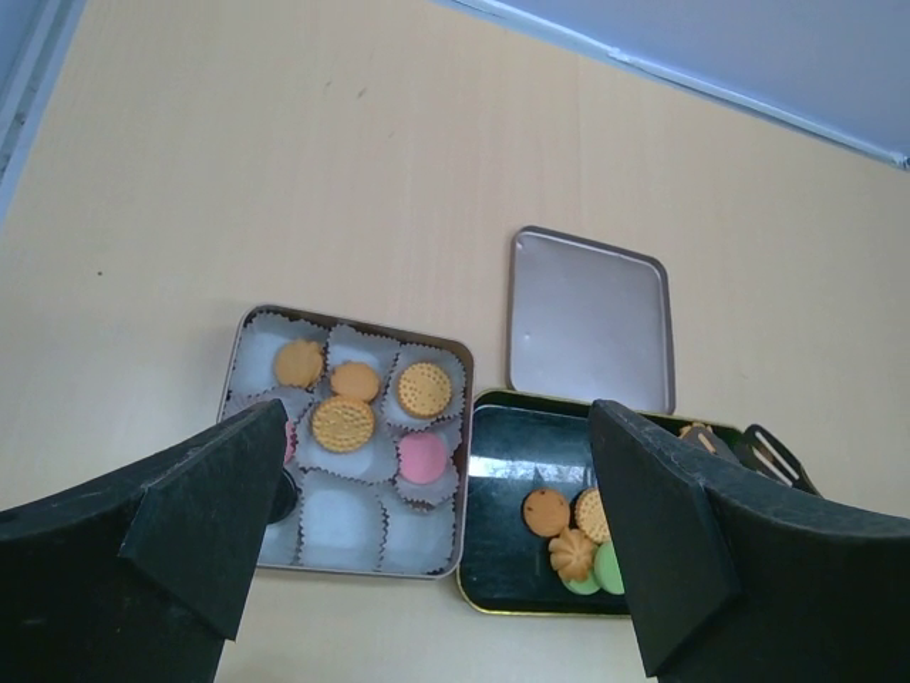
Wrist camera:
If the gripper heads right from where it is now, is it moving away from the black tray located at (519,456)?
Nope.
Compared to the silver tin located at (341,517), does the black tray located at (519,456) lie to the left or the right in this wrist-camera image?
Right.
